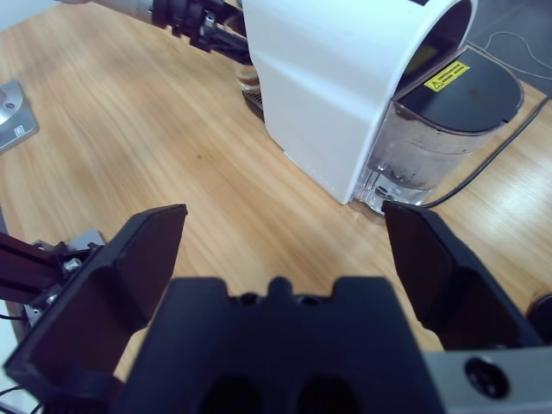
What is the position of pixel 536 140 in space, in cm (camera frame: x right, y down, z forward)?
(38.7, -12.0, 37.8)

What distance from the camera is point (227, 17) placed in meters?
0.335

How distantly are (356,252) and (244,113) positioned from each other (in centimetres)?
28.8

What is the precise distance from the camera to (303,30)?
0.218 m

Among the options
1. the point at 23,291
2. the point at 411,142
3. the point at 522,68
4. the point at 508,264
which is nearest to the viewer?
the point at 411,142

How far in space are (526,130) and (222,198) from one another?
1.557 feet

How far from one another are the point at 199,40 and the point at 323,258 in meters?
0.334

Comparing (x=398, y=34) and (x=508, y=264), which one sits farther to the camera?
(x=508, y=264)

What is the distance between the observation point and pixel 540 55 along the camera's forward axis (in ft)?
5.299

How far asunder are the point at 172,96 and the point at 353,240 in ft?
1.298

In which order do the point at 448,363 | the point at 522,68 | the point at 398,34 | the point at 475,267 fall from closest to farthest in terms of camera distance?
the point at 448,363, the point at 475,267, the point at 398,34, the point at 522,68

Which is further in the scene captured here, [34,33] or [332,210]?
[34,33]

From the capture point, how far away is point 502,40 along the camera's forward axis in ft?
5.539

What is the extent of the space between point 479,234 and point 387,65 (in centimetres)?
25.5

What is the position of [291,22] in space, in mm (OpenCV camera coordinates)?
(8, -172, 223)

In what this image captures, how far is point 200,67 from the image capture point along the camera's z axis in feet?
1.587

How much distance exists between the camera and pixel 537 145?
0.374 meters

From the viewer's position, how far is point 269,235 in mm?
328

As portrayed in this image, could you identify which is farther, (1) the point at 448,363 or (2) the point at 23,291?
(2) the point at 23,291

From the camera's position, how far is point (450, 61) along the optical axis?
208 mm

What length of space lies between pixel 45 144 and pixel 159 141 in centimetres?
19.6

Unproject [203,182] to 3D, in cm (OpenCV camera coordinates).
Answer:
(-11.4, -5.2, 36.8)

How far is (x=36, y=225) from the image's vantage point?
0.348 metres
